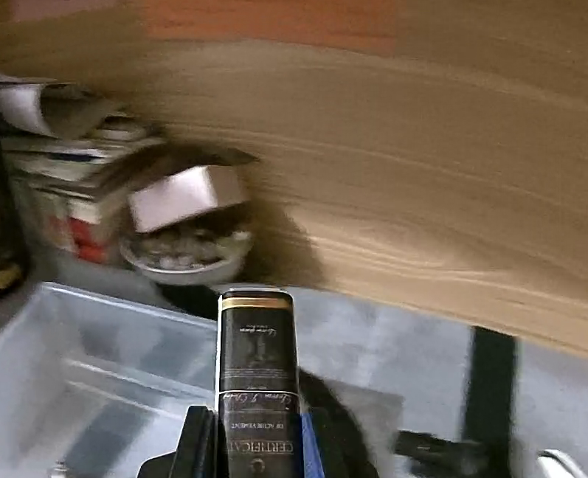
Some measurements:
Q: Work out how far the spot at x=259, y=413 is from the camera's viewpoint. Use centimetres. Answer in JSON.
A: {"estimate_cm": 10.6}
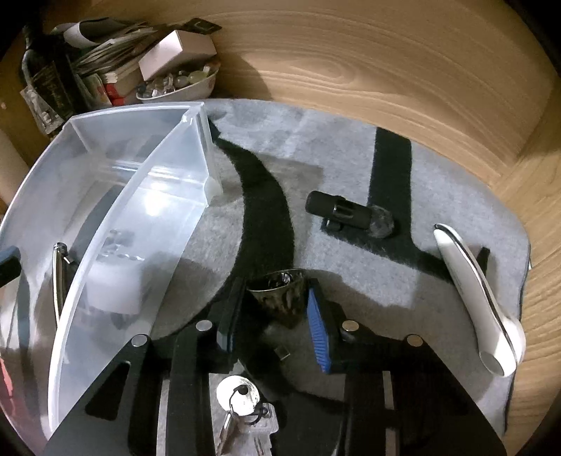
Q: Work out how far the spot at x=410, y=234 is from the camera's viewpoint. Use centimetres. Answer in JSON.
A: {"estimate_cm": 14.1}
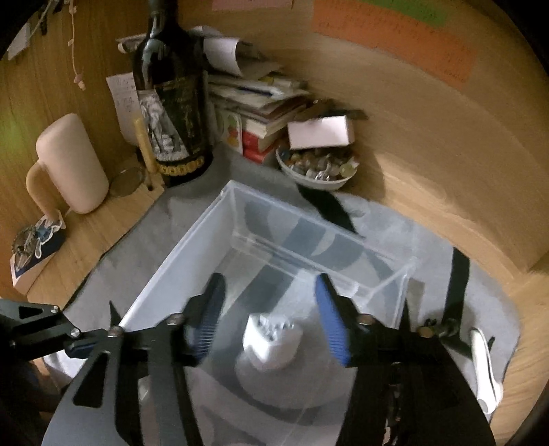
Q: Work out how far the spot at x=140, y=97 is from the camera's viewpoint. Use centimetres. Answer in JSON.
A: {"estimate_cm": 14.6}
